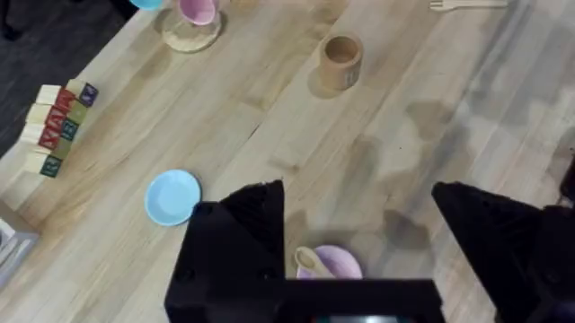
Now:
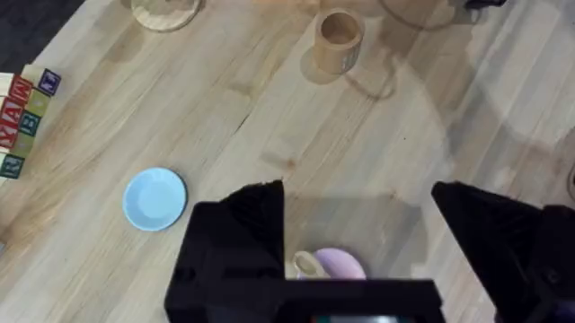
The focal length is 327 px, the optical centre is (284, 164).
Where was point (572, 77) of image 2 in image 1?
[558, 94]
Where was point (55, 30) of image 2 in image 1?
[90, 56]
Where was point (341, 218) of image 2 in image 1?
[341, 218]
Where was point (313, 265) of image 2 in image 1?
[312, 259]
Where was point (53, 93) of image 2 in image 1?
[90, 104]
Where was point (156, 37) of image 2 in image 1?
[182, 57]
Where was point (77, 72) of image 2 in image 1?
[112, 86]
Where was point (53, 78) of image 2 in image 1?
[92, 91]
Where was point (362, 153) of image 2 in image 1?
[361, 160]
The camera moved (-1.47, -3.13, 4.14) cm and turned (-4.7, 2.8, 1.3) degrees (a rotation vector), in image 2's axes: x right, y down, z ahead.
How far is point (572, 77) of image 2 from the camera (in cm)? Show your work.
In image 1: (558, 94)
Lens distortion: small
With the camera's turn undone = (558, 94) rotated by (4.7, -2.8, -1.3) degrees = (535, 63)
Shift in x = 535 - 572 = -37 px
Pixels from centre = 535 - 284 = 251 px
Depth = (focal length * move right - pixels from centre * move ahead) / shift = (327 * (-1.47) - 251 * 4.14) / (-37) = (-480.69 - 1039.14) / (-37) = -1519.83 / (-37) = 41.1 cm
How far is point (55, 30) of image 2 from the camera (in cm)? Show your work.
In image 1: (90, 56)
Lens distortion: small
With the camera's turn undone = (90, 56) rotated by (4.7, -2.8, -1.3) degrees = (58, 26)
Shift in y = 26 - 30 = -4 px, too small to triangulate
Depth: about 148.4 cm
